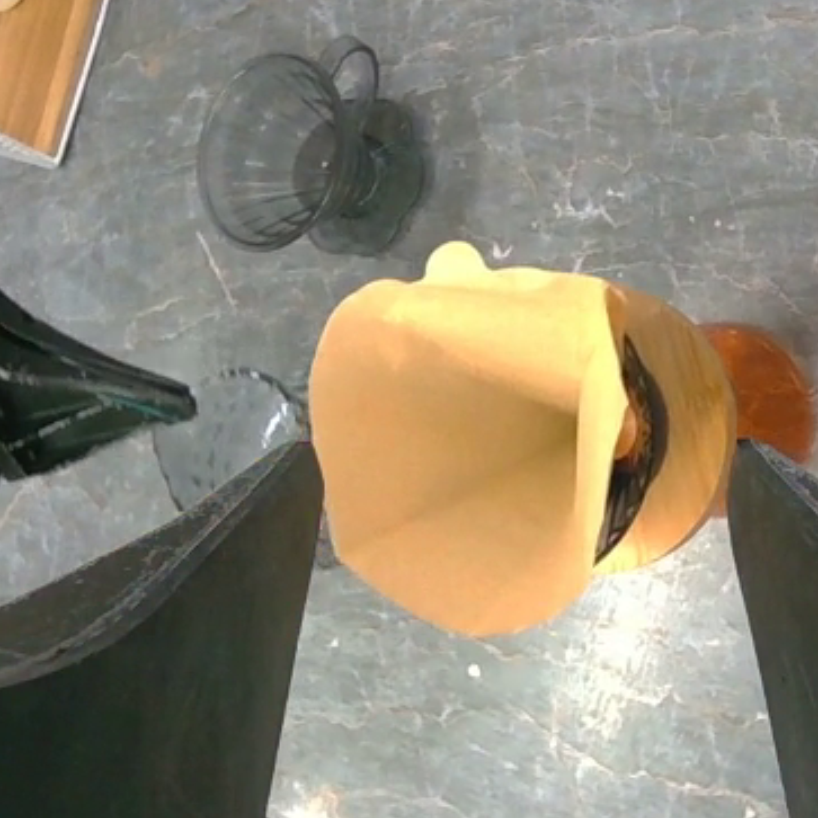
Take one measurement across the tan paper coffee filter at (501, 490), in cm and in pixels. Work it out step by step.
Actual size ≈ 10.3 cm
Endpoints: (466, 631), (557, 273)
Apparent size = √((557 - 466)² + (631 - 273)²) = 369 px
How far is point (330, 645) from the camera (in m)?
0.576
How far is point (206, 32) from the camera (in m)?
0.659
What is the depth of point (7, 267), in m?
0.764
